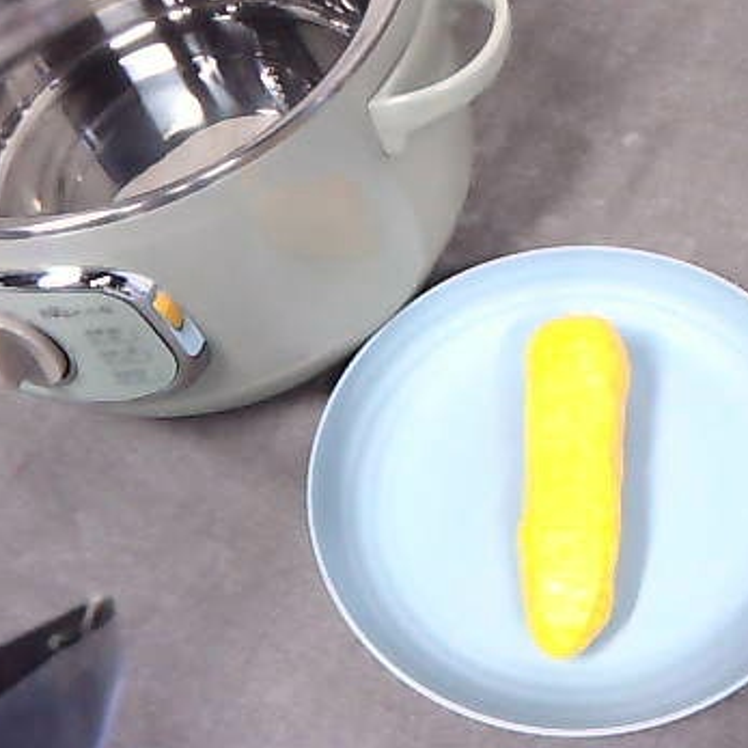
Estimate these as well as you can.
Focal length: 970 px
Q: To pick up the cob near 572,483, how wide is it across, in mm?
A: approximately 35 mm
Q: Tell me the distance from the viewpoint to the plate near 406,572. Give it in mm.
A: approximately 371 mm
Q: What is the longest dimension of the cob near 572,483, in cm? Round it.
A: approximately 13 cm
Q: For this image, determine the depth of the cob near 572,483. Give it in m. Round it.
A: approximately 0.35 m
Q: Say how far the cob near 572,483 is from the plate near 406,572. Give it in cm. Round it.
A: approximately 7 cm
